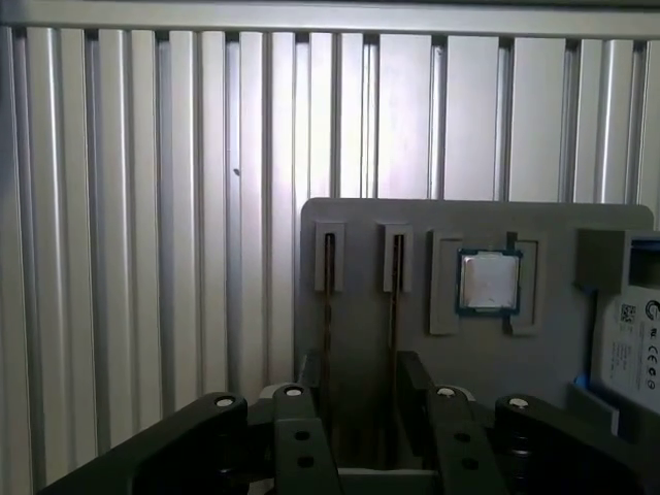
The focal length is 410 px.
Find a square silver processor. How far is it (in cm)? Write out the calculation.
Pixel: (489, 272)
Endpoints: (487, 310), (490, 251)
Apparent size = √((490 - 487)² + (310 - 251)²) = 59 px
Physical size ≈ 3.3 cm
Depth = focal length · physical size / apparent size = 410 · 3.3 / 59 = 22.9 cm
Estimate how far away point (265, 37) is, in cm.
23.1
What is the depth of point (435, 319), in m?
0.228
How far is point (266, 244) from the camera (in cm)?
24.0
